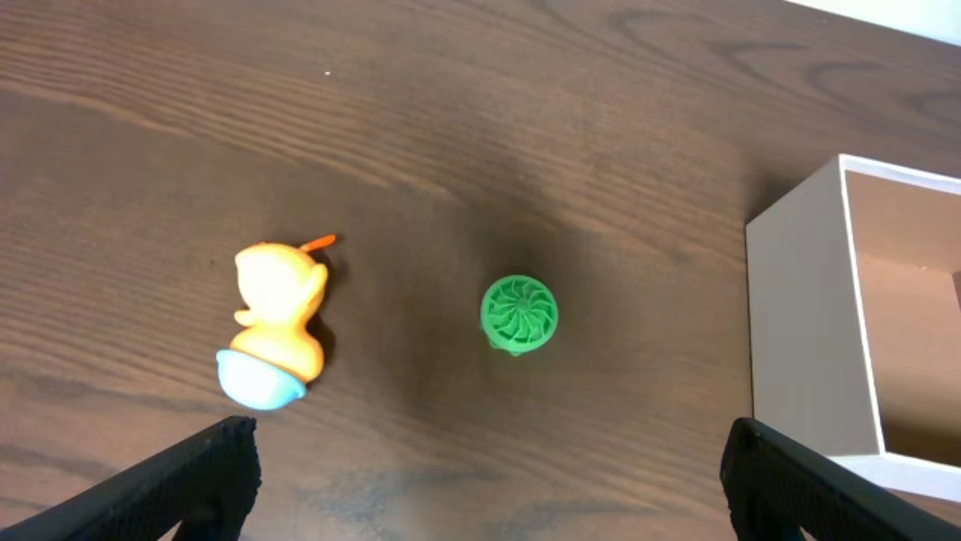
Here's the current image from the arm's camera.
1. Tap the yellow duck toy seen at (272, 361) on its side farthest from the green round toy seen at (518, 305). Does it scoot left or right as the camera sees it?
a: left
b: right
b: right
2. Someone behind the camera has a finger on the green round toy seen at (518, 305). Should I tell them to slide it right or left to reach the yellow duck toy seen at (272, 361)?
a: right
b: left
b: left
